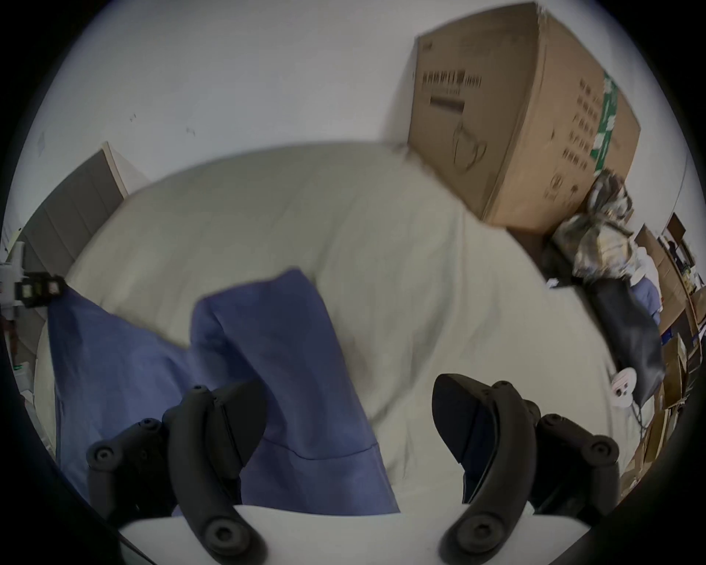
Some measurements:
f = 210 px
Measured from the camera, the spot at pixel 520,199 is 30.1 centimeters away.
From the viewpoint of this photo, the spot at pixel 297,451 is 13.3 centimeters away.
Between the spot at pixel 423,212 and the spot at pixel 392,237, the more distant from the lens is the spot at pixel 423,212.
